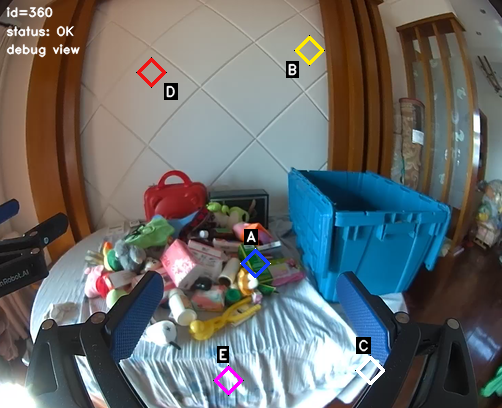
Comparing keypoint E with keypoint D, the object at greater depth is keypoint D.
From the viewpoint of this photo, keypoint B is 99.7 cm away.
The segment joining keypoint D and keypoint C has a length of 153.3 cm.
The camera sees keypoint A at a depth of 60.6 cm.
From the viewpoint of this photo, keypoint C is 36.3 cm away.
